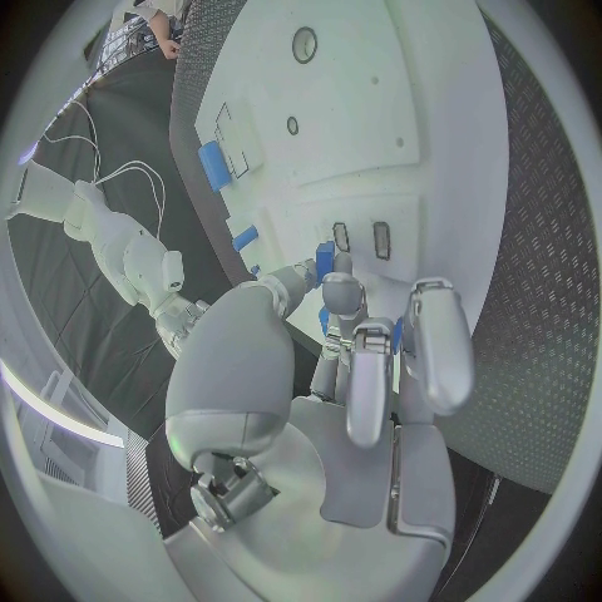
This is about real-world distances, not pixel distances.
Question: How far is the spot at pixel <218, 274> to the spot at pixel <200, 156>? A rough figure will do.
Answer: The estimated distance from the spot at pixel <200, 156> to the spot at pixel <218, 274> is 102 cm.

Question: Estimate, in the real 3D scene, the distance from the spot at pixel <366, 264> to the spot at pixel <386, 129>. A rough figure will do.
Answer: The segment joining the spot at pixel <366, 264> and the spot at pixel <386, 129> has a length of 8 cm.

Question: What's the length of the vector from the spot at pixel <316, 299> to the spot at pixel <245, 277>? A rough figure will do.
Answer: The distance from the spot at pixel <316, 299> to the spot at pixel <245, 277> is 30 cm.

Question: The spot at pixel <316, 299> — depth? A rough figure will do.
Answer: In camera coordinates, the spot at pixel <316, 299> has a depth of 24 cm.

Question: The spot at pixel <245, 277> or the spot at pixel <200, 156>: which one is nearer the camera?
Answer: Out of the spot at pixel <245, 277> and the spot at pixel <200, 156>, closest to the camera is the spot at pixel <200, 156>.

